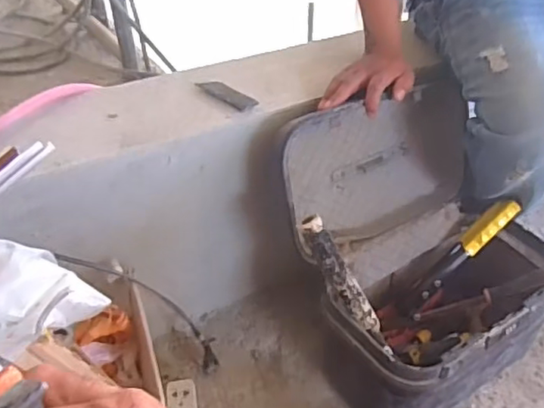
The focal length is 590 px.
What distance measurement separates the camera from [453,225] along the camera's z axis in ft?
2.957

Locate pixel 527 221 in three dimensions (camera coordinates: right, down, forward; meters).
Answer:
(0.514, 0.035, 1.153)

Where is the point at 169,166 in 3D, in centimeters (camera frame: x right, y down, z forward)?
(-13.0, -4.8, 76.8)

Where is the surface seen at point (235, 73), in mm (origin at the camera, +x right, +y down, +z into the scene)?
(-53, -193, 878)

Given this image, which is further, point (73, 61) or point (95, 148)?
point (73, 61)

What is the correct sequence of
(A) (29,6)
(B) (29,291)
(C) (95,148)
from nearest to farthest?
(B) (29,291) → (C) (95,148) → (A) (29,6)

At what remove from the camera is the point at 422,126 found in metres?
0.929

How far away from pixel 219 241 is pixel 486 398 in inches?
18.25

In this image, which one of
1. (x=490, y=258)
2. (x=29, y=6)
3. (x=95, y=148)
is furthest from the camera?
(x=29, y=6)

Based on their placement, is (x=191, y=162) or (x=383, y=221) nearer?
(x=191, y=162)

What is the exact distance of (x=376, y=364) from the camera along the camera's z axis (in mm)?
718

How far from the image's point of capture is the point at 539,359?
2.954ft

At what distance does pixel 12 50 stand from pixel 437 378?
4.607 ft

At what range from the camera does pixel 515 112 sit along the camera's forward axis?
739 millimetres

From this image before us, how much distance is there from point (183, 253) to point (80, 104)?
0.253 meters

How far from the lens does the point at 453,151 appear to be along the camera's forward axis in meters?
0.938

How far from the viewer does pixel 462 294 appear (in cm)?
91.6

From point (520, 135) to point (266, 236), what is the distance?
399 millimetres

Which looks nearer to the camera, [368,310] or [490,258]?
[368,310]

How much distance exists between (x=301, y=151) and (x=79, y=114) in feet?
0.955

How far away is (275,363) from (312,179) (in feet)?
0.955

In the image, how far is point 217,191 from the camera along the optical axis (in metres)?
0.838

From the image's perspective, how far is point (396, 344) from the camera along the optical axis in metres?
0.880
